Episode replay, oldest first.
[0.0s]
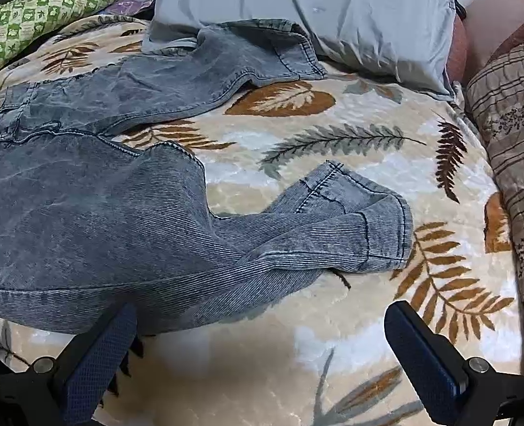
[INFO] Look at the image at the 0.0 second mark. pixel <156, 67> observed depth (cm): 44.4
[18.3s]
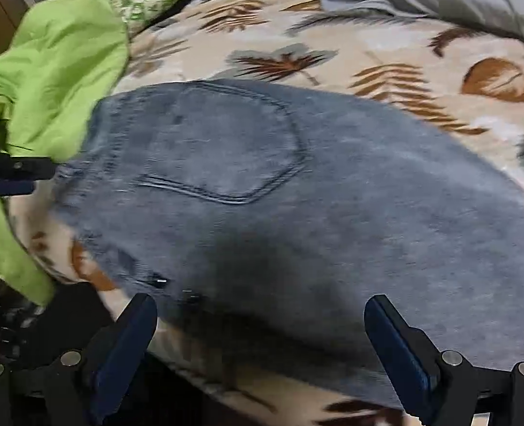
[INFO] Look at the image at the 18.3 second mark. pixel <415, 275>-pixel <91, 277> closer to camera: pixel <415, 275>
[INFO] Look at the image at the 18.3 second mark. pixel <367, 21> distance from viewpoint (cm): 39.4
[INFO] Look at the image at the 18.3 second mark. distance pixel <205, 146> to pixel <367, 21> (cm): 38.1
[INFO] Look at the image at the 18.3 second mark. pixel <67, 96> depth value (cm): 39.0
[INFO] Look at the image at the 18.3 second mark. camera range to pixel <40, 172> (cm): 18.4
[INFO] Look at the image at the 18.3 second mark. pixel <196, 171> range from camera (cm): 22.3
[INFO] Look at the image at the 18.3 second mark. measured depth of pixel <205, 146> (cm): 22.8
